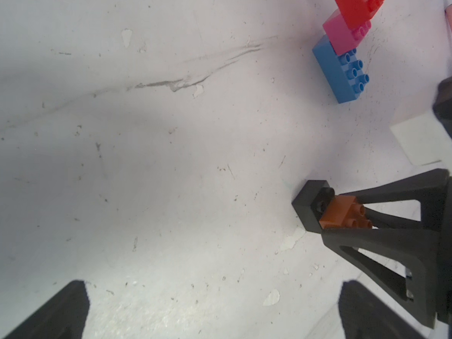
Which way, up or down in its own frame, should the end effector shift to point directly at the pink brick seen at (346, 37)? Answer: Up
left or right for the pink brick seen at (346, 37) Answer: Right
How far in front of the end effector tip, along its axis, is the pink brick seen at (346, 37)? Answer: 183 millimeters
